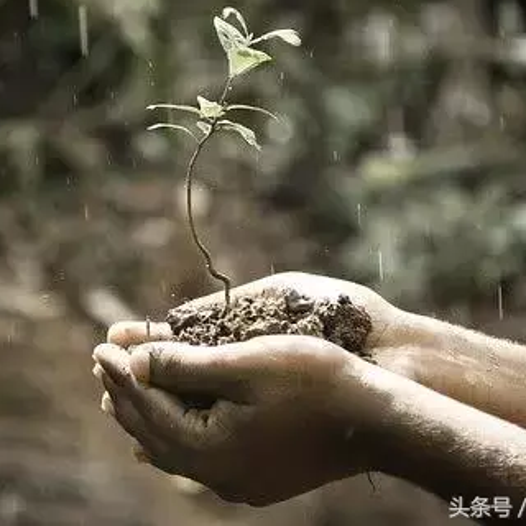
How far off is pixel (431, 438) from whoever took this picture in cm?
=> 80.6 cm
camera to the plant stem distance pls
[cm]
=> 89.3 cm
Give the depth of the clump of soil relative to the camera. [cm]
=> 86.5 cm
